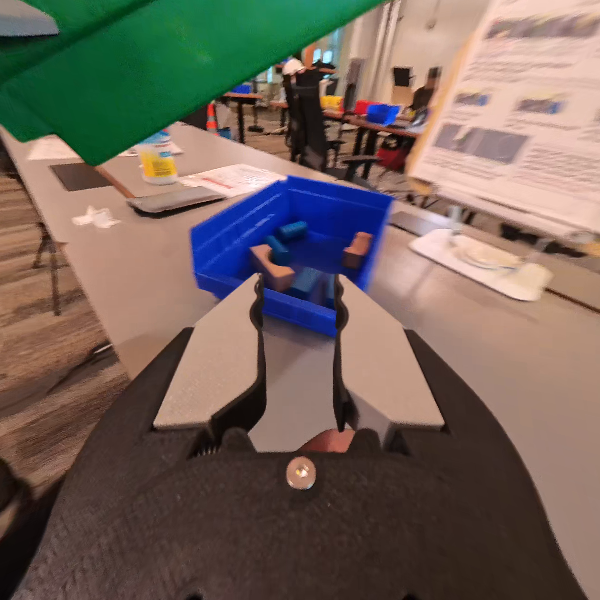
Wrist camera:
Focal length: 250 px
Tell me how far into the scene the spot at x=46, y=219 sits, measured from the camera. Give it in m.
0.493
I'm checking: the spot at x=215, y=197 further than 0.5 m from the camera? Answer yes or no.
Yes.
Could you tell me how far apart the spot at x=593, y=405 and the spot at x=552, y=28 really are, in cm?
45.8
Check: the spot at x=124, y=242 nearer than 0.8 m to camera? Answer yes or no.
Yes.
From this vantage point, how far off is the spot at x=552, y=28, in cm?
31.4
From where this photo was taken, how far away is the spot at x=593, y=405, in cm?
28.0
